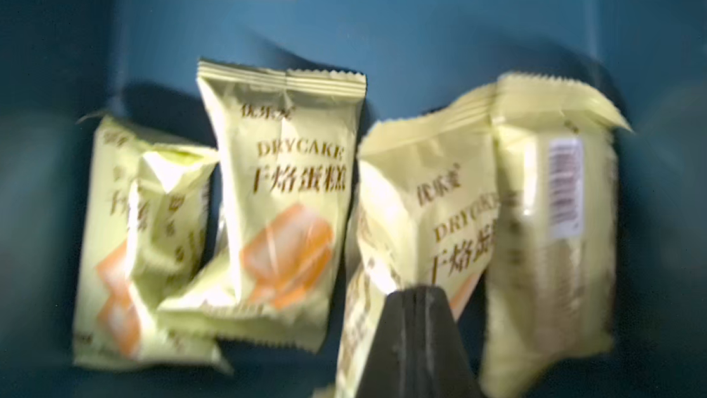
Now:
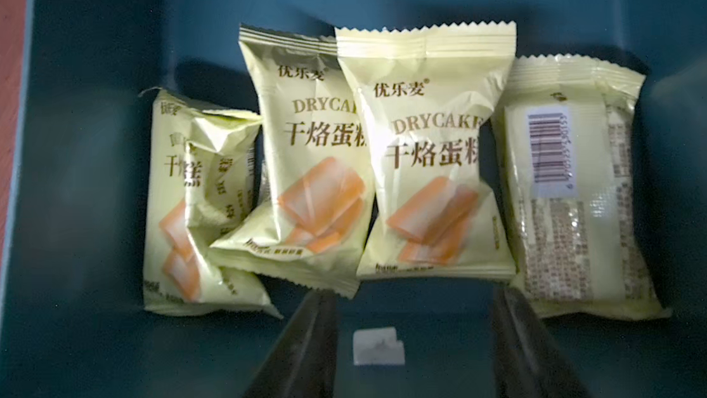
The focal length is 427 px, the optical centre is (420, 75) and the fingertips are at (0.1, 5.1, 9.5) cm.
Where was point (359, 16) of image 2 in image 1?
[329, 47]
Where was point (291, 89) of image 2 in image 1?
[255, 130]
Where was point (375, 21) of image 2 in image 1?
[346, 54]
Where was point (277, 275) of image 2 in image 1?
[235, 336]
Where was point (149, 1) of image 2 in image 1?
[96, 17]
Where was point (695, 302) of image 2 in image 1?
[664, 342]
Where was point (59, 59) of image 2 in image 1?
out of view
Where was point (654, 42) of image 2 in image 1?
[631, 90]
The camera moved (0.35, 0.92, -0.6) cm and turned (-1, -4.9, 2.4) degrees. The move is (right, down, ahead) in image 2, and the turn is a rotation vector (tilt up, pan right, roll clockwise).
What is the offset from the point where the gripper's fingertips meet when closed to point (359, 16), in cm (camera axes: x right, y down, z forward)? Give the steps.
In image 1: (329, 47)
Lens distortion: small, but non-square pixels can throw off triangulation
Estimated depth ≈ 16.3 cm
Right of the camera ≈ -2.3 cm
Down from the camera ≈ -2.1 cm
Offset = (right, down, depth) - fingertips = (-2.3, -2.1, 16.3) - (0.1, 5.1, 9.5) = (-2.4, -7.2, 6.8) cm
Would the fingertips close on that exact spot? no
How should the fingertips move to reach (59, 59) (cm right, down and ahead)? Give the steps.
In image 1: out of view, so can't triangulate
Estimated depth ≈ 12.3 cm
Right of the camera = (x - centre x) × depth / focal length = (59 - 420) × 12.3 / 427 = -10.4 cm
Down from the camera = (y - centre y) × depth / focal length = (59 - 75) × 12.3 / 427 = -0.5 cm
Offset = (right, down, depth) - fingertips = (-10.4, -0.5, 12.3) - (0.1, 5.1, 9.5) = (-10.5, -5.6, 2.8) cm
Would the fingertips close on that exact spot? no
